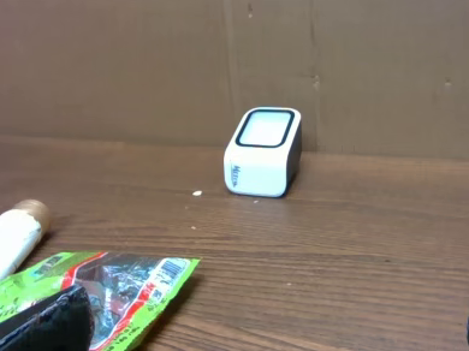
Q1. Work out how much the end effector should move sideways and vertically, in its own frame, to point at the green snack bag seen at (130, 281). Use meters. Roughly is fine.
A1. Left: 0.13 m, then down: 0.17 m

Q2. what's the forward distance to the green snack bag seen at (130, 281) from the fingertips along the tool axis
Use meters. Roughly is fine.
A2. Roughly 0.20 m

